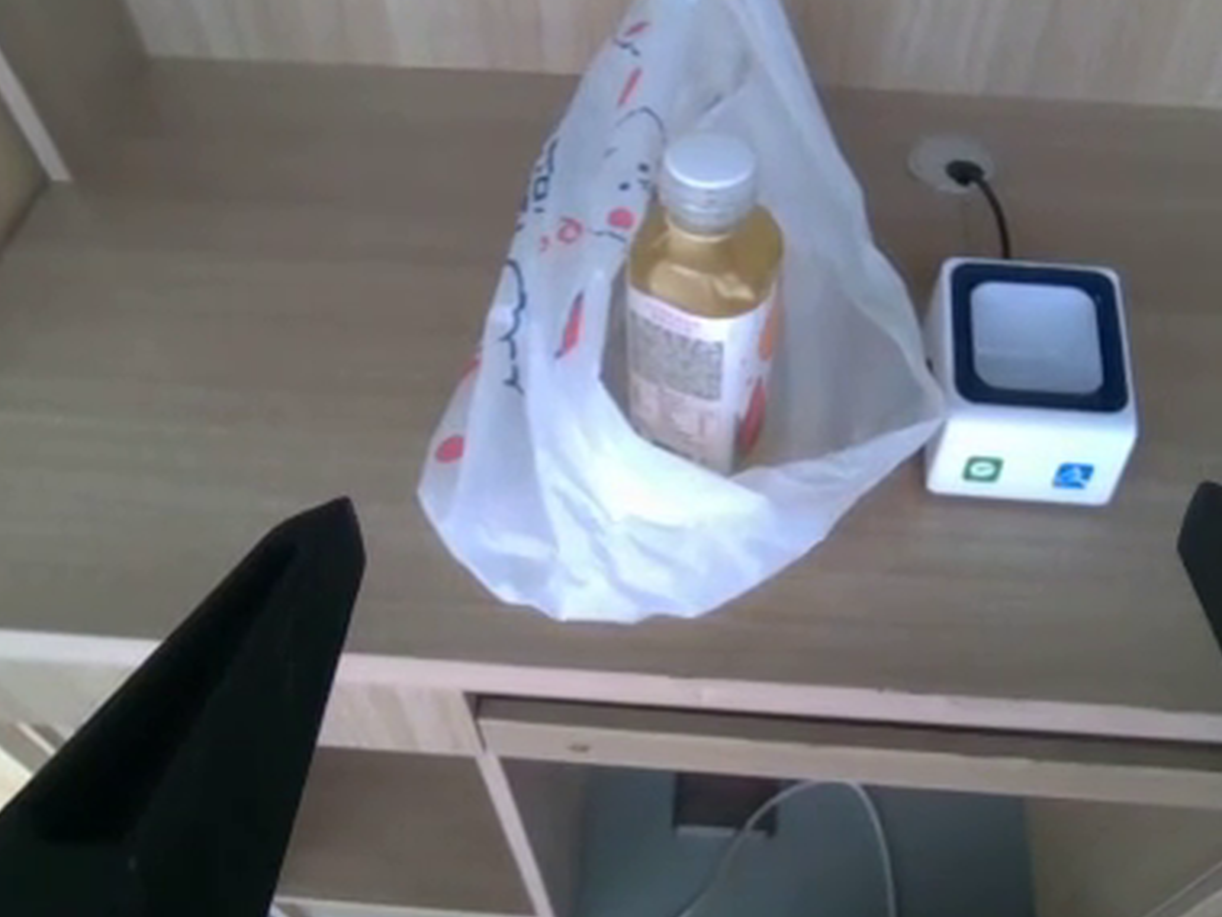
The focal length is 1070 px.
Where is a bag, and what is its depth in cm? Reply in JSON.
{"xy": [574, 503], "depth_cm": 44.2}
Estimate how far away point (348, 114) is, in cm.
72.7
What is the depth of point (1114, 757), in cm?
56.1
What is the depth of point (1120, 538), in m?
0.53
